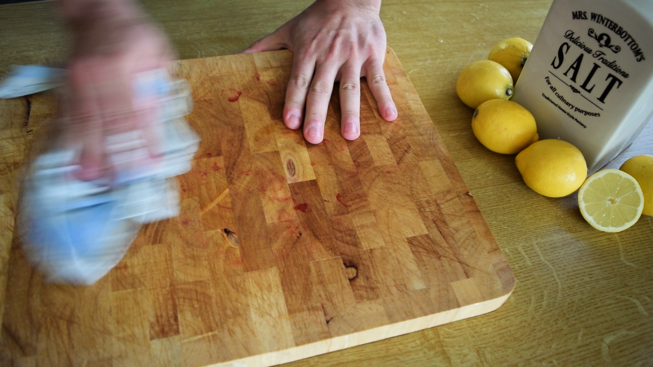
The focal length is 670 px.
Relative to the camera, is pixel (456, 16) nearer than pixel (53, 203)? No.
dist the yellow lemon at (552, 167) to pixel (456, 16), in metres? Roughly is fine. 0.34 m.
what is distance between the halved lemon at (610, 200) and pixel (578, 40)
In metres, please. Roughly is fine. 0.15 m.
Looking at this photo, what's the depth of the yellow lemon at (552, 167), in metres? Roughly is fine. 0.64 m.
